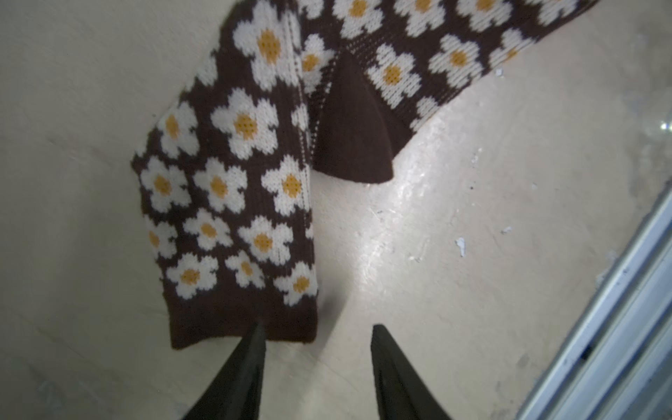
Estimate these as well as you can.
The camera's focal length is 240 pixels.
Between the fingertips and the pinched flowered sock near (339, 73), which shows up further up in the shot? The pinched flowered sock near (339, 73).
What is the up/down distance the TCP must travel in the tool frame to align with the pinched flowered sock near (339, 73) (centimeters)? Up by 8.9 cm.
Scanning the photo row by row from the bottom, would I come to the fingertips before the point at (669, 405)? No.
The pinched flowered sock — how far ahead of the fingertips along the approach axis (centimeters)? Approx. 4.4 cm.
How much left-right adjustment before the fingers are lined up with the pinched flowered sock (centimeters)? Right by 0.5 cm.
